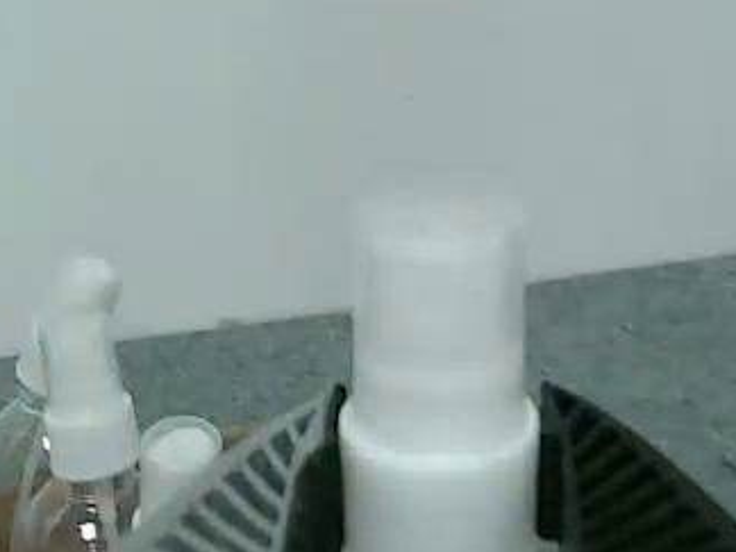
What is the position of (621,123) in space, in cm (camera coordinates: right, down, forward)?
(16.8, -10.1, 67.1)

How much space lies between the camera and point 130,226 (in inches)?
22.60

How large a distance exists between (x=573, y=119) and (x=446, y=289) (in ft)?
1.864

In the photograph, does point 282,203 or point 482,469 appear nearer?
point 482,469

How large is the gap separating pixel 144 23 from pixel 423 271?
1.437ft

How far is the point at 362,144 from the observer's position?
1.981 feet

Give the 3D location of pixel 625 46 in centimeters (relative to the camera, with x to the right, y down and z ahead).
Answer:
(16.3, -14.6, 63.9)

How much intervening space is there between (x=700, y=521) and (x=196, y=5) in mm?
466

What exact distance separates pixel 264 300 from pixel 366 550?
51.6 centimetres

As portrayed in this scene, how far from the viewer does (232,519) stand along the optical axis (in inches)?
3.97

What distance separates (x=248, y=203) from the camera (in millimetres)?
598

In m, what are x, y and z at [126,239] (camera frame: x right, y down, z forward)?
(-0.131, -0.020, 0.577)

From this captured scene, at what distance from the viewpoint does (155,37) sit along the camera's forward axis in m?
0.521

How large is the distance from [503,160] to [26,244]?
0.284 meters

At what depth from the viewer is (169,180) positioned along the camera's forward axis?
0.572 meters

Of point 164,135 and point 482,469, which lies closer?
point 482,469

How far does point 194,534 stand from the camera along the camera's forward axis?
9.9cm

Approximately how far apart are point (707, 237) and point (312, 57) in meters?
0.352

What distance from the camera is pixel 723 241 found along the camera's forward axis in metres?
0.757

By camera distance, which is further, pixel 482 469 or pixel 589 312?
pixel 589 312

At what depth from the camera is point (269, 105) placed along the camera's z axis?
1.860 ft
